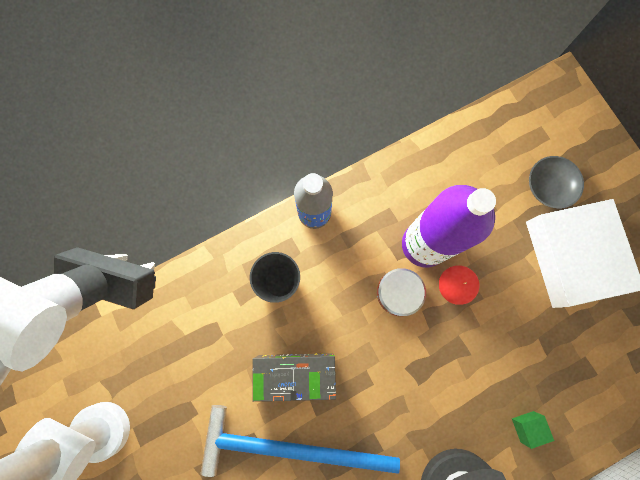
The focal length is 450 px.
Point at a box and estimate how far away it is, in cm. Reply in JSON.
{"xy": [293, 377], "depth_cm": 73.2}
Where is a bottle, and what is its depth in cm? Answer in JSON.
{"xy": [450, 225], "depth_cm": 59.7}
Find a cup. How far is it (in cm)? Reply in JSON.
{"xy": [274, 277], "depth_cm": 83.7}
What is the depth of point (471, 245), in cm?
61.4
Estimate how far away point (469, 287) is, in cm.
77.4
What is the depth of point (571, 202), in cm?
84.2
